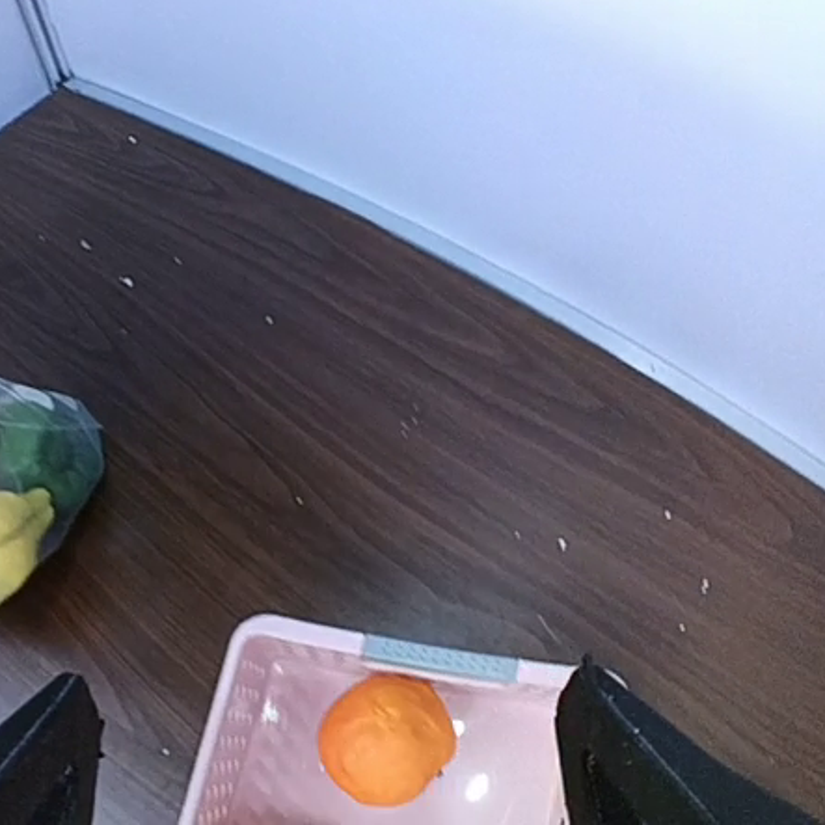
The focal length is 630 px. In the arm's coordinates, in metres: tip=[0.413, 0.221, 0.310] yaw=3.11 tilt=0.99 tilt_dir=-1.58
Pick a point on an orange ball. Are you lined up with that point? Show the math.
Orange ball: pixel (388, 736)
Where the gripper would land if it went straight down: (350, 732)
Error right in the picture ~ 0.018 m
Error up in the picture ~ -0.003 m
Picture right, in the arm's axes = (cos(yaw), sin(yaw)) = (cos(3.11), sin(3.11)) = (-1.000, 0.032)
Picture up, in the arm's axes = (-sin(yaw), cos(yaw)) = (-0.032, -1.000)
Move = error right * picture right + error up * picture up = 0.018 * (-1.000, 0.032) + (-0.003) * (-0.032, -1.000) = (-0.018, 0.004) m
New position = tip + move = (0.413, 0.221) + (-0.018, 0.004) = (0.395, 0.225) m
Distance to move = sqrt((-0.018)**2 + 0.004**2) = 0.018 m
Lined up (within 0.02 m)? 0.018 < 0.02, so yes
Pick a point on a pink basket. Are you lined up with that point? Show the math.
Pink basket: pixel (259, 773)
Where the gripper would land if it went straight down: (350, 732)
Error right in the picture ~ -0.057 m
Error up in the picture ~ -0.026 m
Picture right, in the arm's axes = (cos(yaw), sin(yaw)) = (cos(3.11), sin(3.11)) = (-1.000, 0.032)
Picture up, in the arm's axes = (-sin(yaw), cos(yaw)) = (-0.032, -1.000)
Move = error right * picture right + error up * picture up = -0.057 * (-1.000, 0.032) + (-0.026) * (-0.032, -1.000) = (0.058, 0.024) m
New position = tip + move = (0.413, 0.221) + (0.058, 0.024) = (0.471, 0.245) m
Distance to move = sqrt(0.058**2 + 0.024**2) = 0.063 m
Lined up (within 0.02 m)? 0.063 >= 0.02, so no
